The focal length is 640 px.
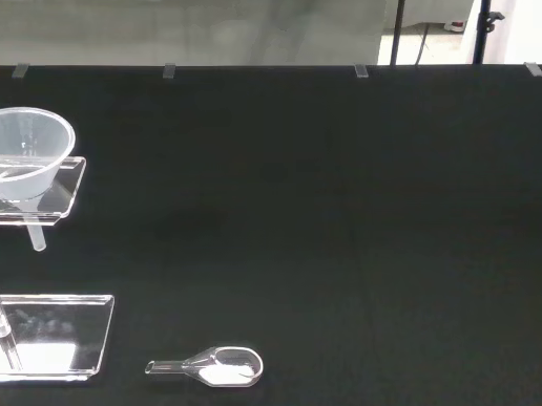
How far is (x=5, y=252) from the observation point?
70.3 cm

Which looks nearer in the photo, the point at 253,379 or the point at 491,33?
the point at 253,379

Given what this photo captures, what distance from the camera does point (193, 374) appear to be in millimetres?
581

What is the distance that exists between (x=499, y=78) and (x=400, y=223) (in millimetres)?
424

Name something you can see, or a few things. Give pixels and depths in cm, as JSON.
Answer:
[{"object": "funnel", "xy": [14, 155], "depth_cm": 51.5}]

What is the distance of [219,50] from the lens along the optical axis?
4.878 feet

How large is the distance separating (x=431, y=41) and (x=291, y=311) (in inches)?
89.26

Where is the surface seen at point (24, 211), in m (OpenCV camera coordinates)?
(-0.184, 0.006, 0.477)

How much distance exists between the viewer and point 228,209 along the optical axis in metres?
0.773

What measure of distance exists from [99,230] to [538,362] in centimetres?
48.1

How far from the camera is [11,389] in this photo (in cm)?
56.6

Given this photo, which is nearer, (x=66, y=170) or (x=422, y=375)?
(x=66, y=170)

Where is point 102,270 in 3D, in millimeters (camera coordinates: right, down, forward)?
(-182, 73, 687)

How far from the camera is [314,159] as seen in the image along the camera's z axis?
861 millimetres

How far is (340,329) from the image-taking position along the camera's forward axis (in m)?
0.636

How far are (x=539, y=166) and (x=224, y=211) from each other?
0.425 m

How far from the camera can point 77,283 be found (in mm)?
669

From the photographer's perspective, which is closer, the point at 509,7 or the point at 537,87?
the point at 537,87
